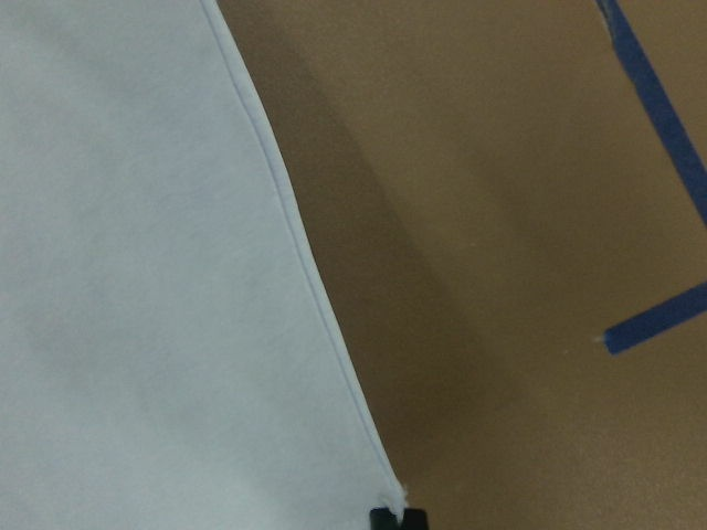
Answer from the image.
The camera is separated from the spot at [51, 109] by 20 cm.
From the spot at [260, 396] to the spot at [152, 387] it is 4 cm.
distance from the spot at [592, 33] to the spot at [127, 318] is roughly 21 cm
From the lens, the spot at [624, 48] is about 20 cm away.
The segment joining the spot at [624, 48] and the spot at [661, 219] has a length of 7 cm.
Measured from the camera, the spot at [260, 396] is 19 cm away.
